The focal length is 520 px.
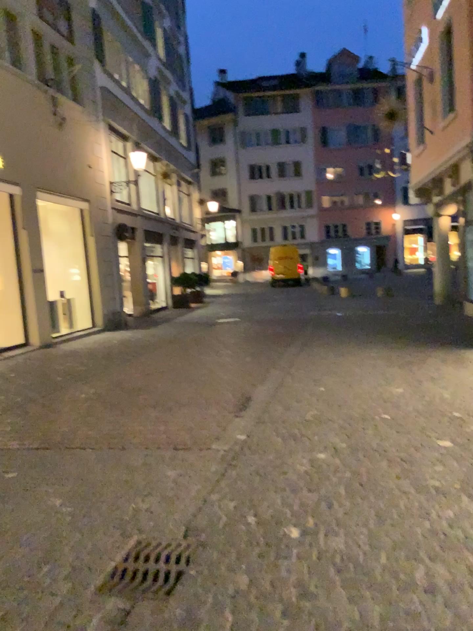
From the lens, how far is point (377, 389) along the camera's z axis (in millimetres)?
4977

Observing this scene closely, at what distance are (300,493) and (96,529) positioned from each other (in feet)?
3.92

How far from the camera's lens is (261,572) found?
2.33 metres

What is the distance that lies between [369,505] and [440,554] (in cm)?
57

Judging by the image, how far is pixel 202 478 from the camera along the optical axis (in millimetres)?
3471

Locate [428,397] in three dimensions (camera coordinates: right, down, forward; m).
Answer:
(1.73, 0.79, 4.62)

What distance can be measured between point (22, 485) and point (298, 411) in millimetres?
2330

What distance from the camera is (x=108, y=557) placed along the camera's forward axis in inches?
101

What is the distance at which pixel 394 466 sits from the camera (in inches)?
132

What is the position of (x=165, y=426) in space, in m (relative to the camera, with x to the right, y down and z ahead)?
(-0.63, 1.05, 4.60)

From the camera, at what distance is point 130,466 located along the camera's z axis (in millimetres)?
3775

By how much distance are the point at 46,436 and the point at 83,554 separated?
2200 millimetres

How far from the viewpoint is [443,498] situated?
2.87 meters

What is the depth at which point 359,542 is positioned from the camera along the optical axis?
2469 millimetres

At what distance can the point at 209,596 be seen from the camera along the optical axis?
2.21 metres

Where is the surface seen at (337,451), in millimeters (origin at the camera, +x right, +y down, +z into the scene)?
(734, 1024, 3707)
